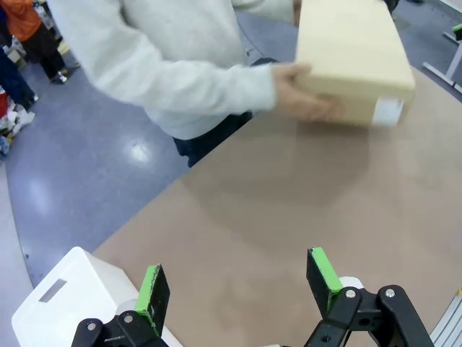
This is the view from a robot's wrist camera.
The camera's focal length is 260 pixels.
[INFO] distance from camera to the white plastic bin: 41.1 cm
